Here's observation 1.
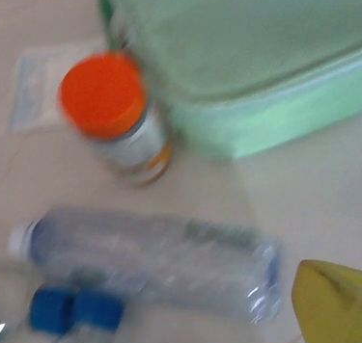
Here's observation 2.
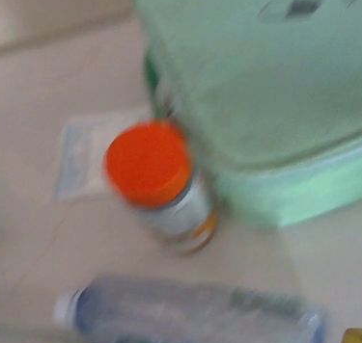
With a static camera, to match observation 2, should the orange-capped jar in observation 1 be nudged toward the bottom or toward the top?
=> toward the bottom
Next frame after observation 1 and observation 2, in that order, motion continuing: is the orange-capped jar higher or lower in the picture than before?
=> lower
